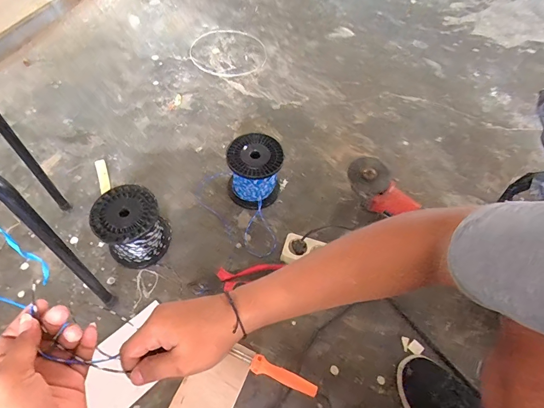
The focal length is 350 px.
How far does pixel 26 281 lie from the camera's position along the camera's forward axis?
673 mm

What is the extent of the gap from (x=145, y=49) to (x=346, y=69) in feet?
2.105

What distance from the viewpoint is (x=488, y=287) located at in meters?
0.289

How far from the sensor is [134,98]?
3.197 ft

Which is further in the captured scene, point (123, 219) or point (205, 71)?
point (205, 71)

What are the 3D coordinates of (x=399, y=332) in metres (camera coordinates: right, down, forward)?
(0.234, 0.239, 0.676)

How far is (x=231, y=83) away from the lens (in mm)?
1036

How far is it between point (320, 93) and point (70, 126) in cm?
71.1

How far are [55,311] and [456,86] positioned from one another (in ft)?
3.837

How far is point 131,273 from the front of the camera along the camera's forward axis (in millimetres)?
683

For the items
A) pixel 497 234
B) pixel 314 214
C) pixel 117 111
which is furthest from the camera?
pixel 117 111

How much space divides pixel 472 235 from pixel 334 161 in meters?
0.588

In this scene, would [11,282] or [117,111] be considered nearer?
[11,282]

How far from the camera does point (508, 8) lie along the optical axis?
4.602ft

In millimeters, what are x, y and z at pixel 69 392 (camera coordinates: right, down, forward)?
(-170, 158, 275)

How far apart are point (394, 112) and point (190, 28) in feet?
2.448

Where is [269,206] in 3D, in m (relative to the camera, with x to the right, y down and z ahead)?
(-0.009, 0.005, 0.811)

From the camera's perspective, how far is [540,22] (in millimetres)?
1365

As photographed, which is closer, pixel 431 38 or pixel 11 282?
pixel 11 282

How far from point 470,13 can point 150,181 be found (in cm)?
134.4

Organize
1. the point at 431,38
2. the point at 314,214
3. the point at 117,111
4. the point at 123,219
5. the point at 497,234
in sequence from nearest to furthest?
the point at 497,234
the point at 123,219
the point at 314,214
the point at 117,111
the point at 431,38

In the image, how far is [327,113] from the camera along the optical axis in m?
0.981

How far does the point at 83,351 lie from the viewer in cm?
30.0
